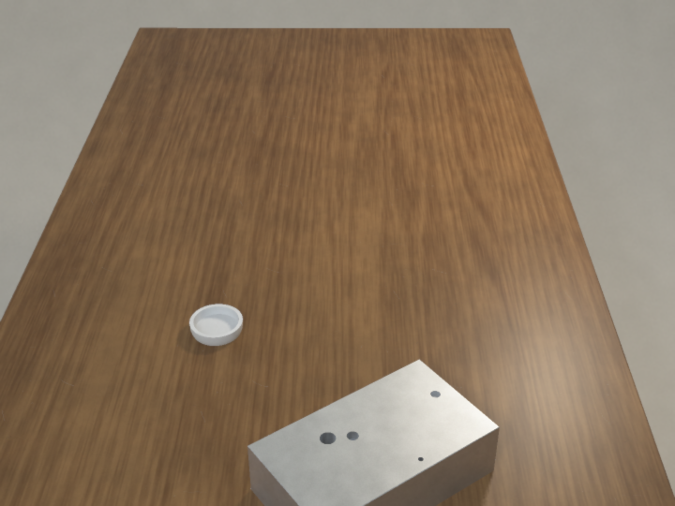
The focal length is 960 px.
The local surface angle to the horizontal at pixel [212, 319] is 1°.
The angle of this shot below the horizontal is 35°.
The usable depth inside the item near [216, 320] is 0.9 cm.
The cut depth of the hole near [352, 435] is 0.8 cm.
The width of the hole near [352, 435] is 1.0 cm.
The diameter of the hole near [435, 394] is 0.9 cm.
